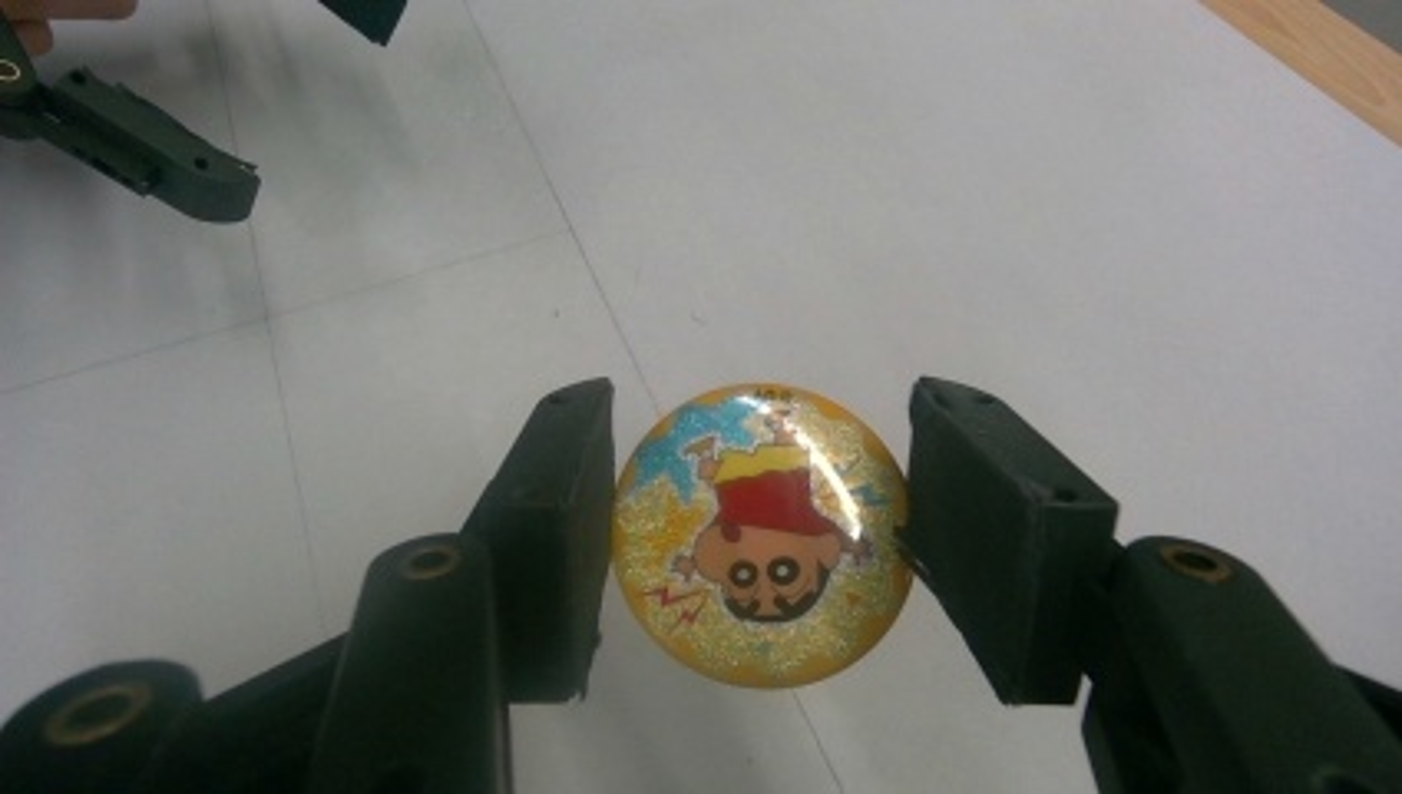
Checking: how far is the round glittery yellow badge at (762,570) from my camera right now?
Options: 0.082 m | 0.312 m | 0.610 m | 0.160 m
0.082 m
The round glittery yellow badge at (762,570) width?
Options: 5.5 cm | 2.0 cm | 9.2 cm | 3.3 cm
3.3 cm
